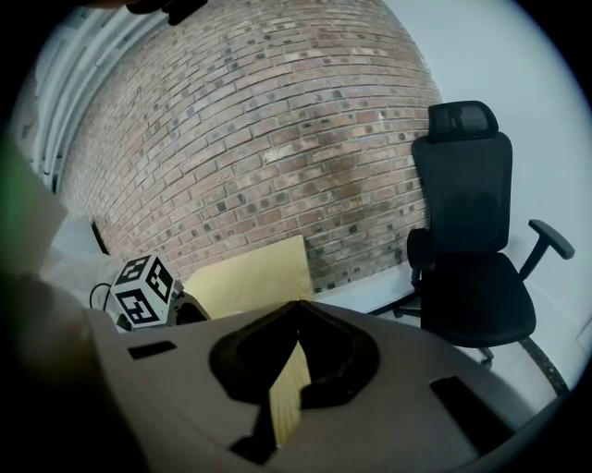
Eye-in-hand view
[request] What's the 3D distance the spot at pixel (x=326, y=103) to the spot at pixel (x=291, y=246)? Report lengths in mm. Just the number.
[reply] 603
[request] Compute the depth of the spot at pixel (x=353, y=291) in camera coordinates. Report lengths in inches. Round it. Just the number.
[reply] 29
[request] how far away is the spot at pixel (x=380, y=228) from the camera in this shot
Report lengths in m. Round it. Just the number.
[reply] 0.64
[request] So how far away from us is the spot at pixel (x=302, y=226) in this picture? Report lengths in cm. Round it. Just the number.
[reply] 62
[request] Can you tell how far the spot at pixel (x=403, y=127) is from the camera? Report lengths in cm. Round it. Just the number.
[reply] 47
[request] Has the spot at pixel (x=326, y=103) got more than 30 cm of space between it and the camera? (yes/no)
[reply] yes
